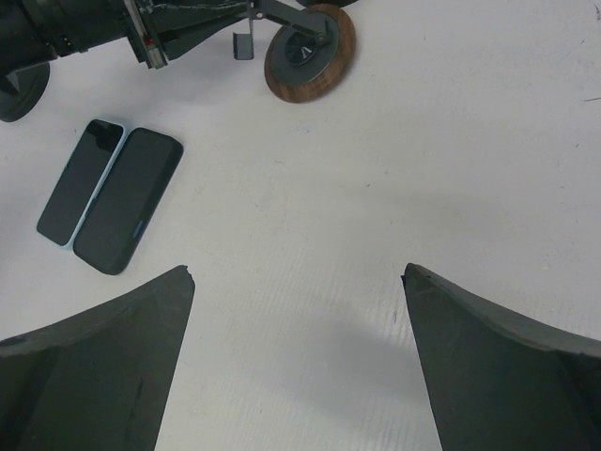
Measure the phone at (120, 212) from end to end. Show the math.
Physical size ≈ 14.9 cm
Endpoints: (93, 266), (160, 134)
Size in the image = √((160 − 93)² + (266 − 134)²) = 148 px
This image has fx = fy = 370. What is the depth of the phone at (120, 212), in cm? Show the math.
Distance = focal length × physical size / size in the image = 370 × 14.9 / 148 = 37.2 cm
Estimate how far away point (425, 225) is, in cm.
26.0
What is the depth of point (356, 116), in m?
0.306
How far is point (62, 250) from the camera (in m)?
0.400
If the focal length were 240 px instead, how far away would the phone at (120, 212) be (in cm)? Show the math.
Distance = focal length × physical size / size in the image = 240 × 14.9 / 148 = 24.2 cm
